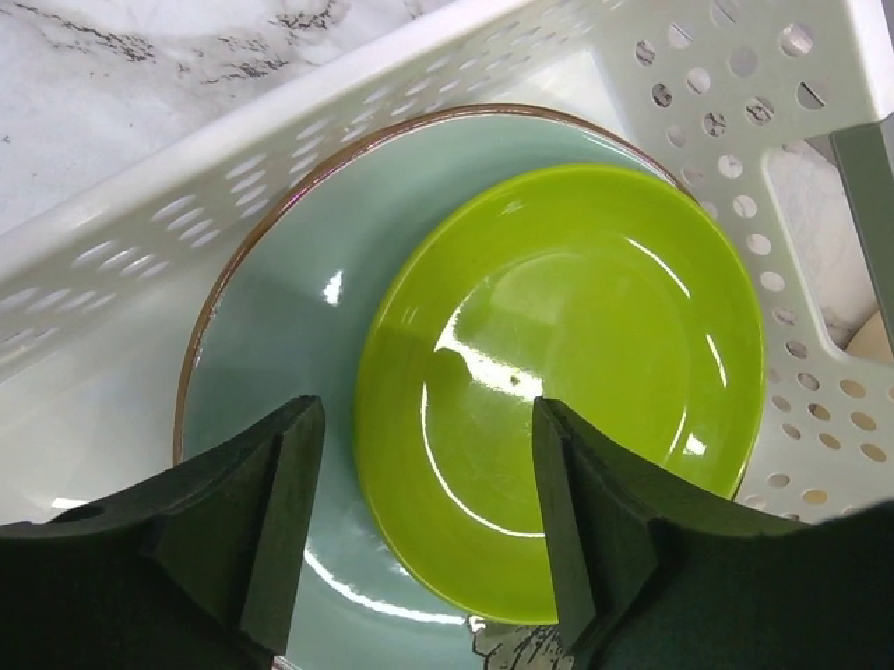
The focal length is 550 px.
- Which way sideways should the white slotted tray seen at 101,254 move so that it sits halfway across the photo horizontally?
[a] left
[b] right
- [b] right
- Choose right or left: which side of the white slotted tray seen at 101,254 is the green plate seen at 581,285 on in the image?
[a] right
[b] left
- [a] right
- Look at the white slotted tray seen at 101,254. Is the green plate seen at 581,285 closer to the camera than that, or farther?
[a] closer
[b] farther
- [b] farther
